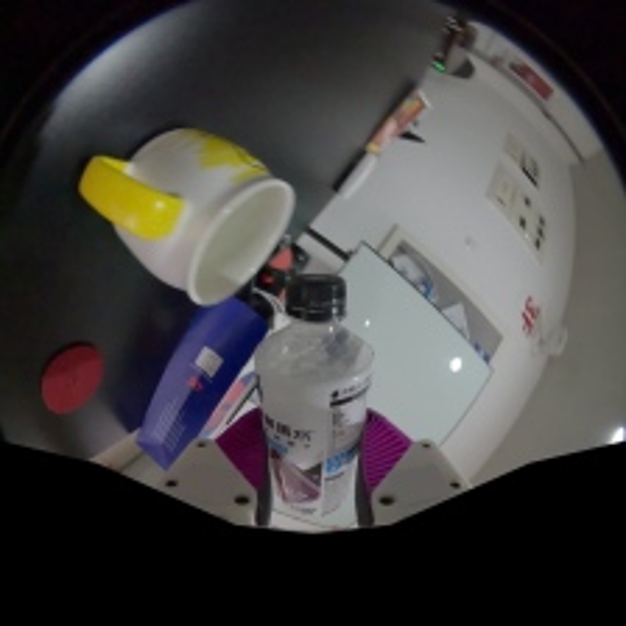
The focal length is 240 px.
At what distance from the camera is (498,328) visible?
4.102ft

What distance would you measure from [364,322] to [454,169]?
1.38 meters

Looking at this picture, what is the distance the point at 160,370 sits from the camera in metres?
0.32

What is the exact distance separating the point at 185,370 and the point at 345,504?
110.3cm

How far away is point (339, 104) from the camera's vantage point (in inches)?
8.75

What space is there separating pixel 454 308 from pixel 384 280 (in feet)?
2.29

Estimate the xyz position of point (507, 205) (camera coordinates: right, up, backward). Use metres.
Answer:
(1.457, 0.803, -1.242)

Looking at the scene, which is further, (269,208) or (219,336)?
(219,336)

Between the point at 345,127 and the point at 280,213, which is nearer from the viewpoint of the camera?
the point at 280,213

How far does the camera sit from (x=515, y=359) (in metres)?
1.27

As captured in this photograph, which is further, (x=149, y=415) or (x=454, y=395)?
(x=454, y=395)

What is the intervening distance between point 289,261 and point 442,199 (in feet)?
4.59

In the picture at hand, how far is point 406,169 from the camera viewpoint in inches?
50.59

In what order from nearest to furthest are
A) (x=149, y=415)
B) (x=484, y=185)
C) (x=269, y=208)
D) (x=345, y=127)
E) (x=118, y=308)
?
(x=269, y=208)
(x=118, y=308)
(x=345, y=127)
(x=149, y=415)
(x=484, y=185)

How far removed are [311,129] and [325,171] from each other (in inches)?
5.90

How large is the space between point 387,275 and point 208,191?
83.1 centimetres

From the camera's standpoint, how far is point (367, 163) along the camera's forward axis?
1.546 feet

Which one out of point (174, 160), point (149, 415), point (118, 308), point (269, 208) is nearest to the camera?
point (174, 160)

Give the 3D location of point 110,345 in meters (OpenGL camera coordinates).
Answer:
(-0.195, -0.032, -0.170)

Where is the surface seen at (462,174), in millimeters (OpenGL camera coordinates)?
(1051, 970, -1269)

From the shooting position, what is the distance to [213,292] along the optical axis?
0.437ft

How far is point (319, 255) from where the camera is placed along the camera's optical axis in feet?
4.17

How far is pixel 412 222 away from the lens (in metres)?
1.28
